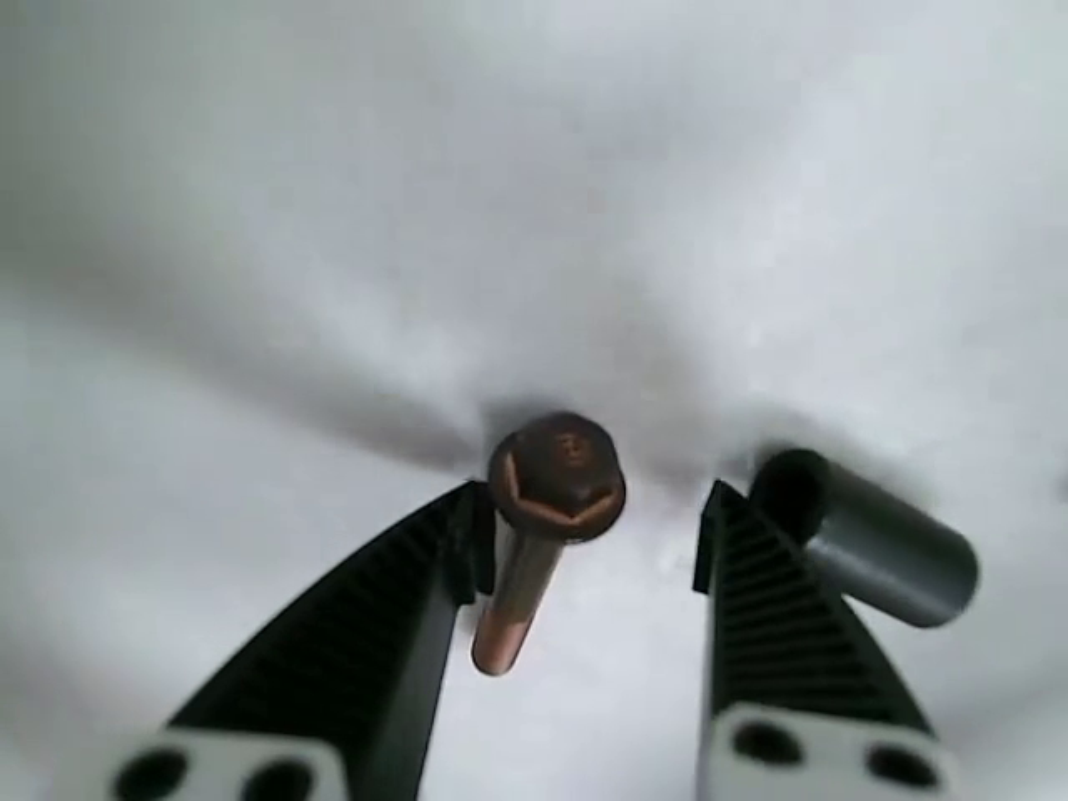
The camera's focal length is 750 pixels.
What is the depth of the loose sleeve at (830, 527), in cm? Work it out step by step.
Physical span ≈ 4.5 cm
Opposite edges: (752, 482), (966, 606)
Span in the image = √((966 − 752)² + (606 − 482)²) = 247 px
Distance from the camera = focal length × physical span ÷ span in the image = 750 × 4.5 ÷ 247 = 13.7 cm
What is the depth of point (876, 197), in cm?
10.3
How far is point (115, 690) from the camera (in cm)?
19.6
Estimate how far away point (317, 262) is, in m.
0.11
